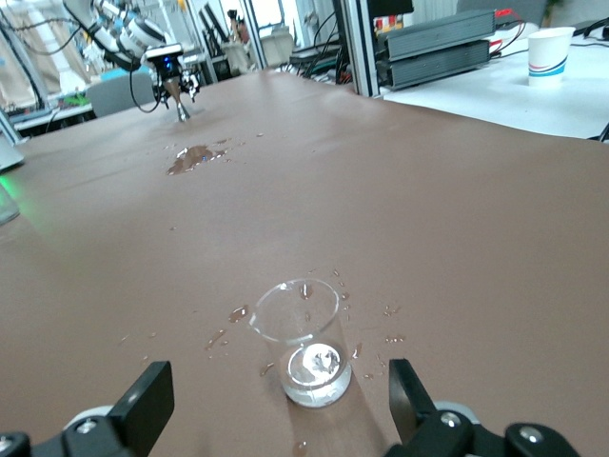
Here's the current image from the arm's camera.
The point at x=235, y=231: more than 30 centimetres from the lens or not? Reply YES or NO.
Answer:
YES
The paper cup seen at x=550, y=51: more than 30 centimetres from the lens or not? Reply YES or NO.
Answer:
YES
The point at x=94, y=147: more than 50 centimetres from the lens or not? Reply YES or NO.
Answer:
YES
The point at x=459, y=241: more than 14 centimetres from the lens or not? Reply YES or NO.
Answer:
YES
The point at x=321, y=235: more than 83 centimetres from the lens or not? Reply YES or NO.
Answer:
NO
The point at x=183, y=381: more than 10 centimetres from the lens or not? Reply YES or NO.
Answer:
YES
